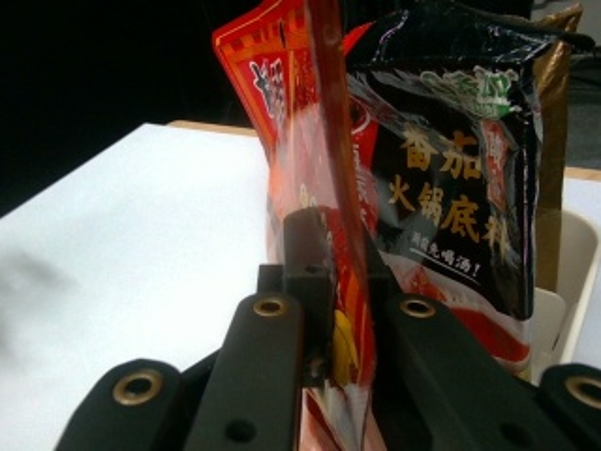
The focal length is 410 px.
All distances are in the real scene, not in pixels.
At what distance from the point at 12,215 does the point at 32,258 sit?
0.16 meters

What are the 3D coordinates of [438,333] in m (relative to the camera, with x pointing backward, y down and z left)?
(-0.067, 0.017, -0.022)

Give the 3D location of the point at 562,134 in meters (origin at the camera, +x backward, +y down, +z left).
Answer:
(-0.200, -0.043, -0.124)

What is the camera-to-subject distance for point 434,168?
0.558 feet

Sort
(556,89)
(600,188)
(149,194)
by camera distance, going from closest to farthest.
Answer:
(556,89), (600,188), (149,194)

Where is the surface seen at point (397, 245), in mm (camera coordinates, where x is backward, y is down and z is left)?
(-201, 10, -47)

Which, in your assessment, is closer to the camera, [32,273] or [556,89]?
[556,89]

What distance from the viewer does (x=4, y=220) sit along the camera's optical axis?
1.963 feet

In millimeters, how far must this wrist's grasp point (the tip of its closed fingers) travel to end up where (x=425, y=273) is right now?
94

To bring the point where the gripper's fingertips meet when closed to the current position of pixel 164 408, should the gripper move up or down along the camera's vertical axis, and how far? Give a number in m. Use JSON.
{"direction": "down", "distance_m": 0.017}

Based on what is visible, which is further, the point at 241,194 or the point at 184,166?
the point at 184,166

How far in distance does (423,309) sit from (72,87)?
146.7cm

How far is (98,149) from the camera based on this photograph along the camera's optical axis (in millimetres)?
1370

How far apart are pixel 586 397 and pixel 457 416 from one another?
2.0cm

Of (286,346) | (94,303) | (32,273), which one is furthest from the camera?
(32,273)

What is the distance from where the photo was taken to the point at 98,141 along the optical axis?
136.3cm

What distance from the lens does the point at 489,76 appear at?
134 millimetres

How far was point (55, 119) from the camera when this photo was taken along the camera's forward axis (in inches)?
48.40

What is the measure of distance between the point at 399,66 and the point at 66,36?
139.2 centimetres

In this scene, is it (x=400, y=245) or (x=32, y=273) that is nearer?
(x=400, y=245)

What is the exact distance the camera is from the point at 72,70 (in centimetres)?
124.2

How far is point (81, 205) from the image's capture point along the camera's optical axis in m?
0.57

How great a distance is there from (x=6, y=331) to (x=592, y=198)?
565 millimetres

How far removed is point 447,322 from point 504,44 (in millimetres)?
103

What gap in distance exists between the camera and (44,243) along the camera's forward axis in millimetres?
518

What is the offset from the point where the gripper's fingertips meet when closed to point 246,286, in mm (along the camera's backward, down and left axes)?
(-258, 49, 52)

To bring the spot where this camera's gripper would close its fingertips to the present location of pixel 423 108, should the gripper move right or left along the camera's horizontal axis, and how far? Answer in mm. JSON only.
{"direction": "right", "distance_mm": 45}
